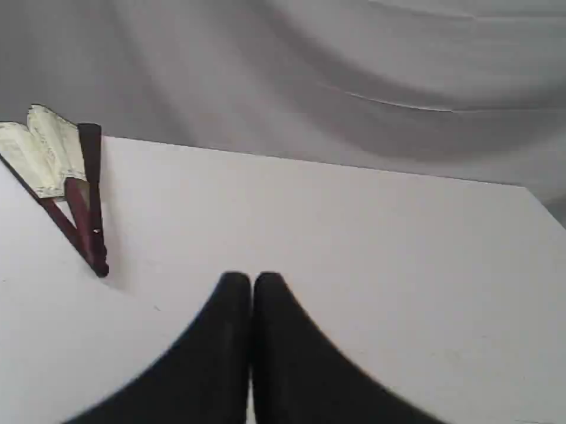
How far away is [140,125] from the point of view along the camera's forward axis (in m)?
1.374

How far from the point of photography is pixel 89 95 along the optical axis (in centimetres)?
133.5

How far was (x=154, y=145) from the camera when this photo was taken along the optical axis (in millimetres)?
655

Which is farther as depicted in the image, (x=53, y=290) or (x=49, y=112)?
(x=49, y=112)

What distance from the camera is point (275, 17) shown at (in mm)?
1236

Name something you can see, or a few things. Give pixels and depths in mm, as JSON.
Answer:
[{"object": "fan", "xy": [56, 176], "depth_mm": 552}]

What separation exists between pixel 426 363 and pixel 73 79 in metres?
1.194

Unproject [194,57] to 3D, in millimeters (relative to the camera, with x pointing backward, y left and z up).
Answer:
(-1284, 218, 381)

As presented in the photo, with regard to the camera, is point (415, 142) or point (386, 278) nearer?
point (386, 278)

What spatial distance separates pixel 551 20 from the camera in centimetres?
123.4

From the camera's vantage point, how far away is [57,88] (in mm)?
1326

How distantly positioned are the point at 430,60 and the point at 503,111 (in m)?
0.228

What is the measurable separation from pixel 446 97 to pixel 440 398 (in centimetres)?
107.1

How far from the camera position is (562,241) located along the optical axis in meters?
0.599

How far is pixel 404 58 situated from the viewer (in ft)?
4.205

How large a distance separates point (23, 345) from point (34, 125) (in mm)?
362

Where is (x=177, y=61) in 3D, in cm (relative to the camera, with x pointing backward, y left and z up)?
(-129.0, 26.1, 37.3)

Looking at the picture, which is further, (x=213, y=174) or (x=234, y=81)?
(x=234, y=81)
